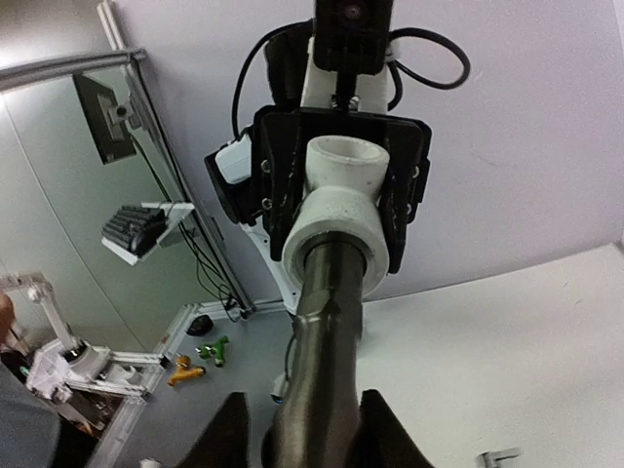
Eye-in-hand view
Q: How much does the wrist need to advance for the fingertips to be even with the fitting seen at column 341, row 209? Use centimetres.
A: 4.6
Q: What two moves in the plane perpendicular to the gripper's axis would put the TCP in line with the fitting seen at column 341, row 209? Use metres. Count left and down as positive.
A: (-0.011, -0.044)
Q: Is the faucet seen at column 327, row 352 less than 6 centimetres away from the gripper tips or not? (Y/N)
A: Y
